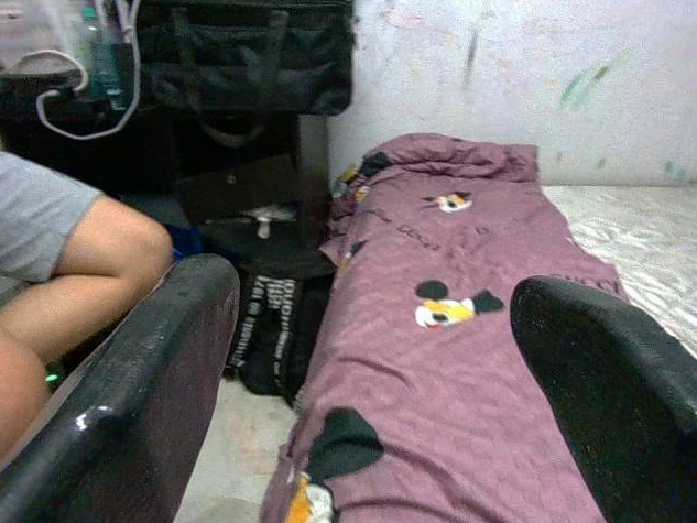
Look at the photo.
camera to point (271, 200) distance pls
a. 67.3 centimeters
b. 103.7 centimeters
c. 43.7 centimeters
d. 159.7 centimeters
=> b
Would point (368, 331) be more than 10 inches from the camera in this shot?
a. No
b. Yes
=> b
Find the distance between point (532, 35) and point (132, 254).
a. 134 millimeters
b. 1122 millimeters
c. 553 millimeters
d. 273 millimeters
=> b
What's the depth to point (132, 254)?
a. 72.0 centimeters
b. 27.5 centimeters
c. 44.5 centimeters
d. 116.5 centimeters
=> a
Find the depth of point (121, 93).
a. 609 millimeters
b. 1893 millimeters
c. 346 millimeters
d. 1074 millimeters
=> d
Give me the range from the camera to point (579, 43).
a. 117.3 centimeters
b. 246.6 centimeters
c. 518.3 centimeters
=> a
